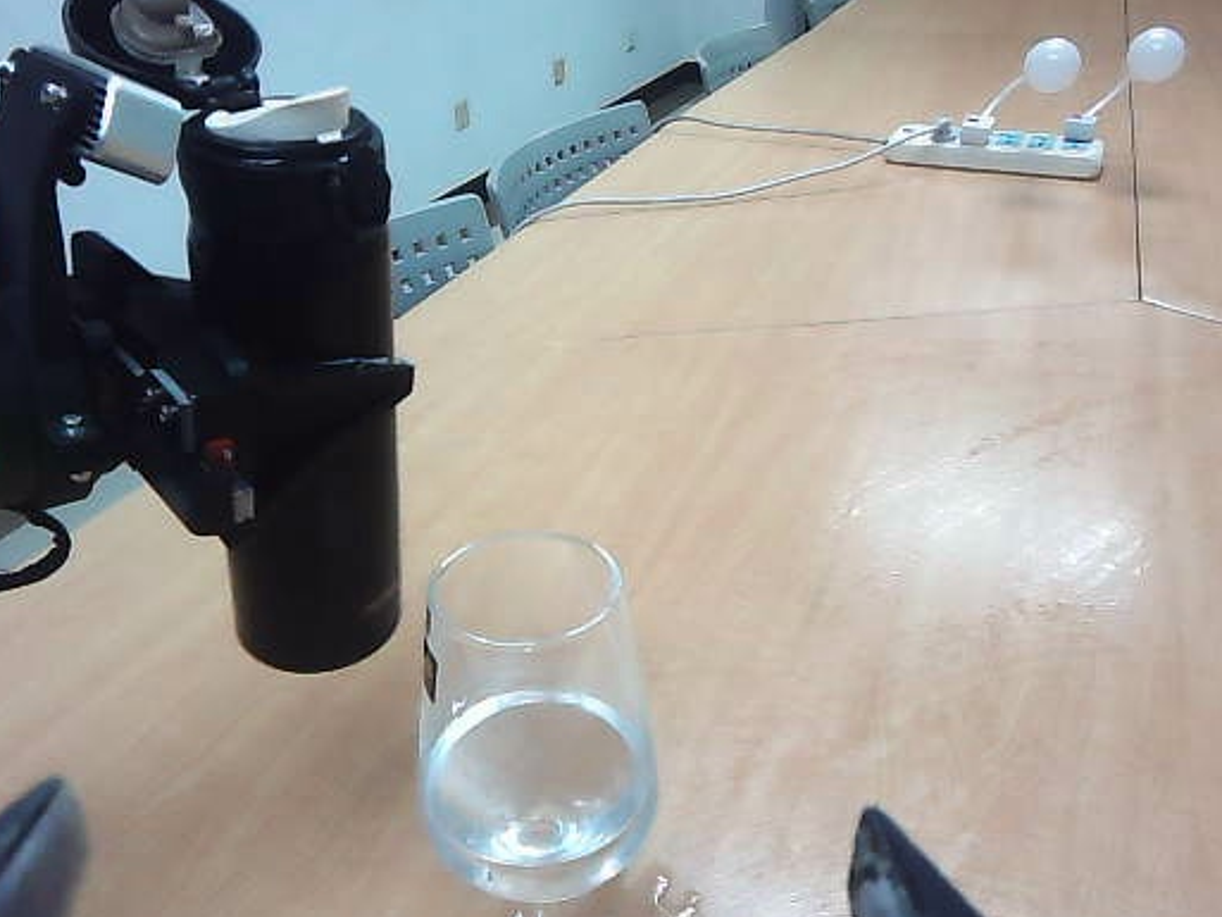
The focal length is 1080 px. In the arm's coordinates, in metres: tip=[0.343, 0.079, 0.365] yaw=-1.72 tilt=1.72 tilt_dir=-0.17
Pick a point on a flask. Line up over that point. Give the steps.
Flask: at (301, 396)
Going straight down, the gripper lands: below the image
Error right in the image ~ -0.084 m
Error up in the image ~ 0.246 m
Image right, in the arm's axes = (cos(yaw), sin(yaw)) = (cos(-1.72), sin(-1.72)) = (-0.149, -0.989)
Image up, in the arm's axes = (-sin(yaw), cos(yaw)) = (0.989, -0.149)
Move = error right * image right + error up * image up = -0.084 * (-0.149, -0.989) + 0.246 * (0.989, -0.149) = (0.256, 0.046) m
New position = tip + move = (0.343, 0.079) + (0.256, 0.046) = (0.599, 0.125) m
Distance to move = sqrt(0.256**2 + 0.046**2) = 0.260 m
Lined up before the move (within 0.02 m)? 0.260 >= 0.02, so no
